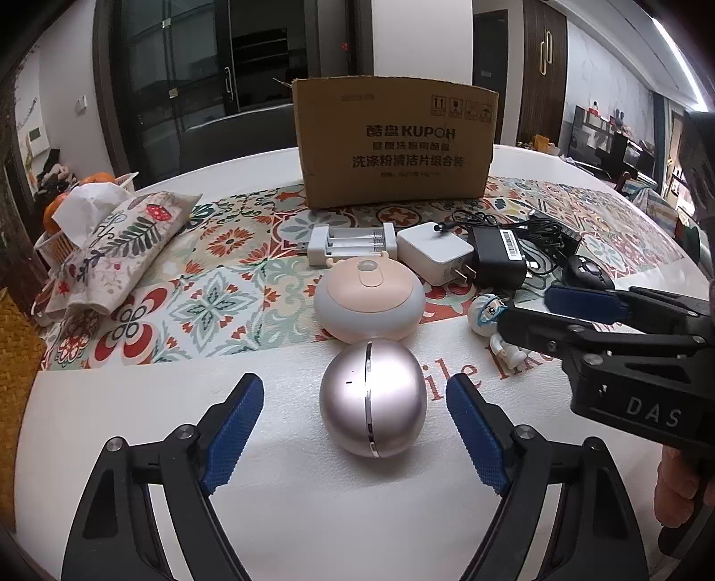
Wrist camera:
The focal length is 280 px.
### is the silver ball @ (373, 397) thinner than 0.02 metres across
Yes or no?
no

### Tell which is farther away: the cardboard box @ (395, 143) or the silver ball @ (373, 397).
cardboard box

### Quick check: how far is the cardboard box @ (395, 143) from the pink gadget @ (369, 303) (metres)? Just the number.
0.195

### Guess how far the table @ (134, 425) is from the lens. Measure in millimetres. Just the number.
123

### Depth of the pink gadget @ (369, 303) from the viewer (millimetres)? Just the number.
152

